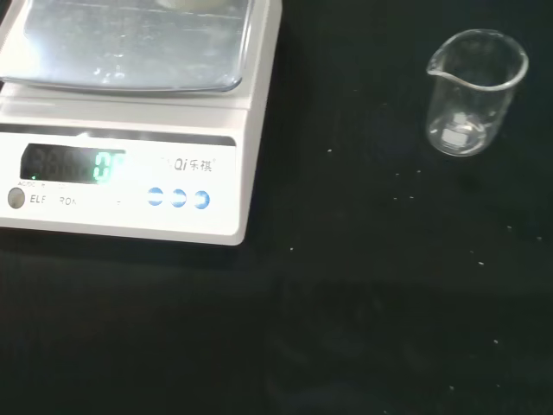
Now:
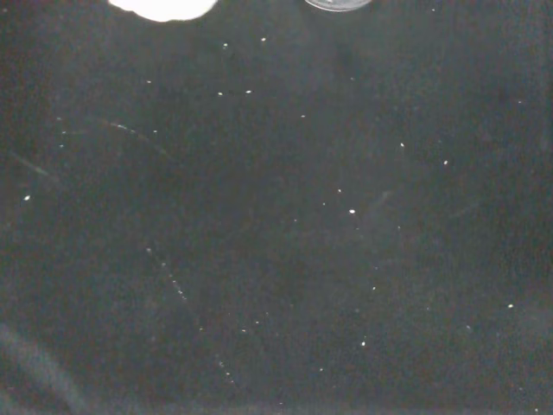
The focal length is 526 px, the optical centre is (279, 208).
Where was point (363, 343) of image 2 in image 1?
[494, 341]
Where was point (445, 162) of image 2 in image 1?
[539, 237]
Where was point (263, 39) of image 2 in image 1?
[419, 170]
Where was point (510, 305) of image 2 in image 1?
out of view
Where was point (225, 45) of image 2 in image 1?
[398, 173]
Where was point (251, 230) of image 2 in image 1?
[418, 271]
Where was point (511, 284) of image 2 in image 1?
out of view
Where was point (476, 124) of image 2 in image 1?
out of view
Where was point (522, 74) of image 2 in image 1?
out of view
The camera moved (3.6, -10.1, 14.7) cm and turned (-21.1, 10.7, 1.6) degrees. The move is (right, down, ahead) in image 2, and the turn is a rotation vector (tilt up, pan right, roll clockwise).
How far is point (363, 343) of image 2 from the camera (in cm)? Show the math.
Same point in image 1: (494, 341)
Lens distortion: small
With the camera's turn undone = (494, 341) rotated by (21.1, -10.7, -1.6) degrees = (383, 138)
Shift in y = 138 − 343 = -205 px
Pixels from centre = 138 − 208 = -70 px
Depth = (focal length × move down − pixels from centre × move ahead) / shift = (526 × (-10.1) − (-70) × 14.7) / (-205) = (-5312.6 − (-1029)) / (-205) = -4283.6 / (-205) = 20.9 cm
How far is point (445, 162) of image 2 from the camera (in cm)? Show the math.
Same point in image 1: (539, 237)
Lens distortion: small
With the camera's turn undone = (539, 237) rotated by (21.1, -10.7, -1.6) degrees = (433, 36)
Shift in y = 36 − 162 = -126 px
Pixels from centre = 36 − 208 = -172 px
Depth = (focal length × move down − pixels from centre × move ahead) / shift = (526 × (-10.1) − (-172) × 14.7) / (-126) = (-5312.6 − (-2528.4)) / (-126) = -2784.2 / (-126) = 22.1 cm
